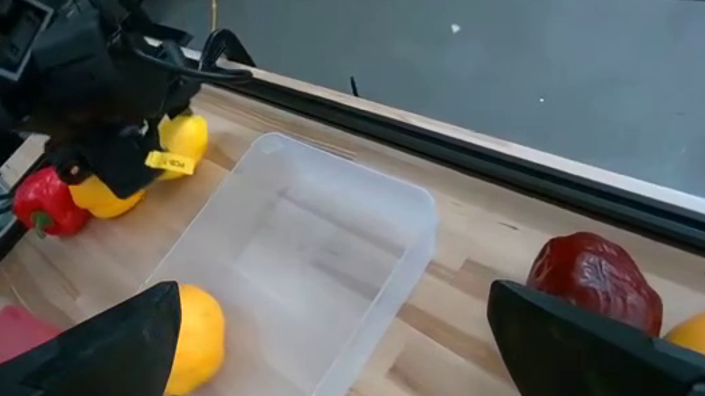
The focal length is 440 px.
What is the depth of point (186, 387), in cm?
34.4
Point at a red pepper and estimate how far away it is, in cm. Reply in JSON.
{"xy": [48, 212], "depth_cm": 51.5}
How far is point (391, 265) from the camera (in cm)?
37.3
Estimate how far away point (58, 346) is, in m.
0.07
